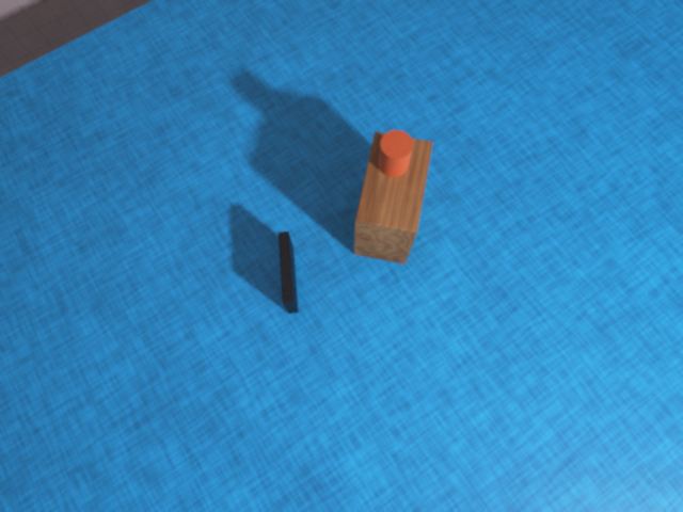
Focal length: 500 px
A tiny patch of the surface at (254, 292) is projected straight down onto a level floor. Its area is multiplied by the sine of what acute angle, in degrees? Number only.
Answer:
90
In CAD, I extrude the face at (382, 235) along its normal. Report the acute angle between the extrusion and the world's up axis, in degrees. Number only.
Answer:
90
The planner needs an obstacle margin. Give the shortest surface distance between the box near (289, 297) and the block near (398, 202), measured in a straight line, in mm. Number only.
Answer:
49
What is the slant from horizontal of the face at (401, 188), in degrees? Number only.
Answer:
0
